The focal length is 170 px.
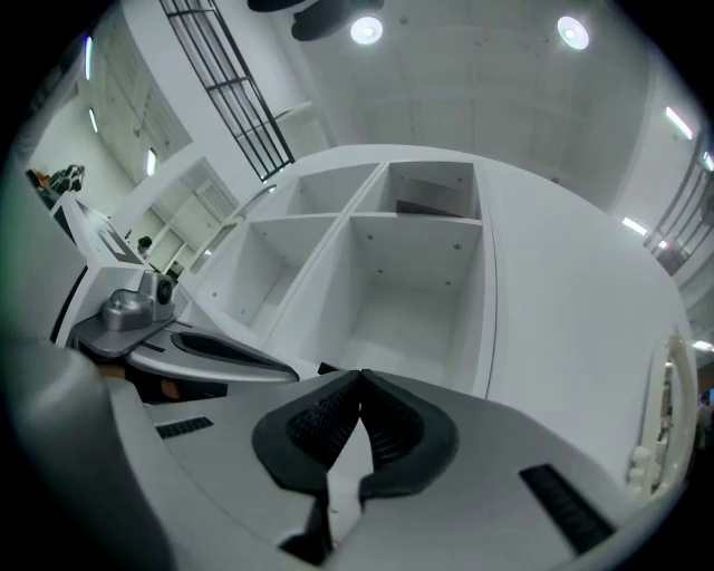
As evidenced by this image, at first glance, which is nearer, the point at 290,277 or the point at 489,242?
the point at 489,242

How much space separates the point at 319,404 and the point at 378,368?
408mm

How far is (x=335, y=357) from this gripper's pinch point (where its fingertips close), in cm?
34.7

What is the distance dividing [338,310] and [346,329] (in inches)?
3.19

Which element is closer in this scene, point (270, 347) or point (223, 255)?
point (270, 347)

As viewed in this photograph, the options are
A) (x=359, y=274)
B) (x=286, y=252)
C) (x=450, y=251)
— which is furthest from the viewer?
(x=286, y=252)

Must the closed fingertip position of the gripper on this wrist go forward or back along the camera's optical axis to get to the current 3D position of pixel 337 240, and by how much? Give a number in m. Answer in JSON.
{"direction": "forward", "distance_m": 0.247}

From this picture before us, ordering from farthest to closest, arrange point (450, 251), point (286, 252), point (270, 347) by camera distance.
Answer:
point (286, 252), point (450, 251), point (270, 347)

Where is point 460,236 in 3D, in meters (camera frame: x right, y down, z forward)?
(0.212, -0.092, 0.311)

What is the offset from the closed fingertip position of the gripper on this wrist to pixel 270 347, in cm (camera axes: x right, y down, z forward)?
(-12.7, 4.9, 12.7)

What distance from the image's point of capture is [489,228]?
266 mm

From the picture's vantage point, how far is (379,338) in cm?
46.5

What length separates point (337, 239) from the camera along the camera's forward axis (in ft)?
1.158

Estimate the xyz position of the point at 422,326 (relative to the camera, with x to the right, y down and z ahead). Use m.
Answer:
(0.184, 0.128, 0.454)

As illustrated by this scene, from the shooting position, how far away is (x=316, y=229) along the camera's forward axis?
1.488 feet

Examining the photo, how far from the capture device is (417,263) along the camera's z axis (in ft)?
1.404

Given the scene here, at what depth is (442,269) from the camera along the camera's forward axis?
410mm

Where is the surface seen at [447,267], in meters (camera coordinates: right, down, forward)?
(0.228, -0.036, 0.395)

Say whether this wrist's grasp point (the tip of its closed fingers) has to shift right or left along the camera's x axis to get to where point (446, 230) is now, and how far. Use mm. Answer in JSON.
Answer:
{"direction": "right", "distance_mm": 189}

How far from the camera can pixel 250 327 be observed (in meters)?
0.597

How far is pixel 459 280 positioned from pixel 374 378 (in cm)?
42.2

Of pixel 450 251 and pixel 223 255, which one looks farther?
pixel 223 255

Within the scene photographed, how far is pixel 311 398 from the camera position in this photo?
0.214ft

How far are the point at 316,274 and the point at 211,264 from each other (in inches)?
17.30

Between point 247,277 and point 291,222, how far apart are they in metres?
0.290

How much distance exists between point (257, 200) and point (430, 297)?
2.881 ft

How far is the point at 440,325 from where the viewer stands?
0.442 meters
